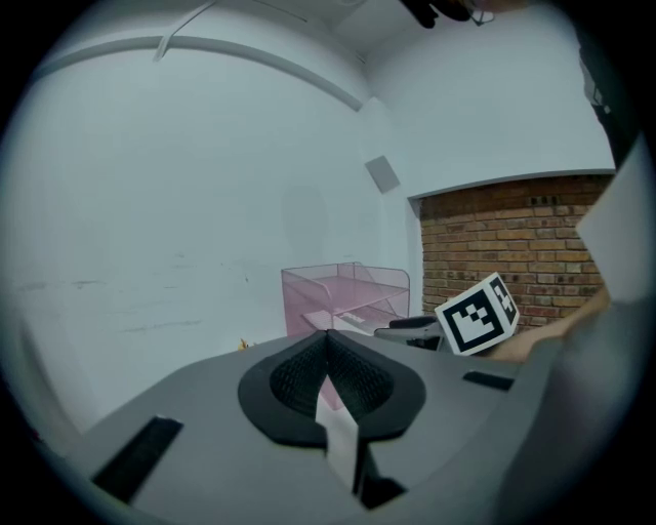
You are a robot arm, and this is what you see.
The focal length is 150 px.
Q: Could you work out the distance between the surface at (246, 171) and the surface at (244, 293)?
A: About 414 millimeters
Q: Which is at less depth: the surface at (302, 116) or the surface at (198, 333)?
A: The surface at (198, 333)
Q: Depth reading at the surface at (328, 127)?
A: About 668 millimeters
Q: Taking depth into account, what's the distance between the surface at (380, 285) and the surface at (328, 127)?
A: About 821 millimeters
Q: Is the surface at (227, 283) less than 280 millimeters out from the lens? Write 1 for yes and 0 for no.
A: 0
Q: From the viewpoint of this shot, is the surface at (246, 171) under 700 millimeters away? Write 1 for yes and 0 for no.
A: 1
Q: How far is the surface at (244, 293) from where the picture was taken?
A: About 462 millimeters
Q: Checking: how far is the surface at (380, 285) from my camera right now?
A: About 423 millimeters
